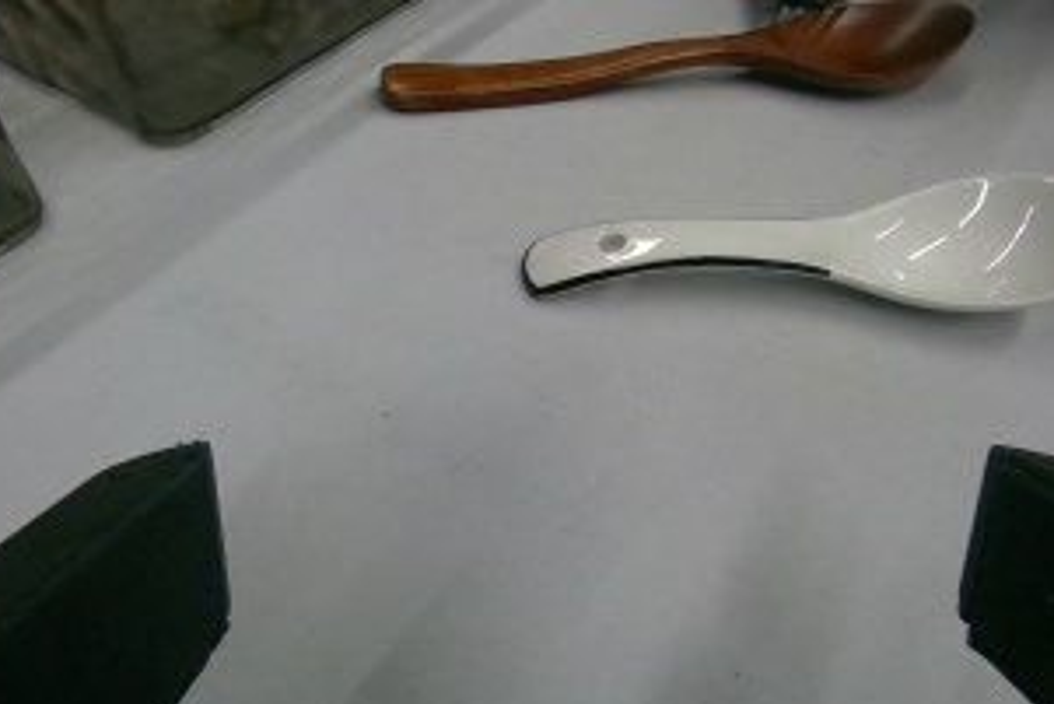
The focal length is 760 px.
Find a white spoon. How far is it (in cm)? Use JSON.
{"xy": [992, 243], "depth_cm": 17.9}
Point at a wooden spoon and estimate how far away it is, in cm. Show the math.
Location: (863, 47)
Edge pixels: (382, 78), (962, 42)
Size in the image = sqrt((962 - 382)^2 + (78 - 42)^2) = 581 px
Actual size ≈ 17.2 cm
Depth = focal length * actual size / size in the image = 760 * 17.2 / 581 = 22.5 cm
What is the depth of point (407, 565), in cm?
13.5
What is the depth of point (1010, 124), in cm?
23.5
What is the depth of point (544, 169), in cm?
20.4
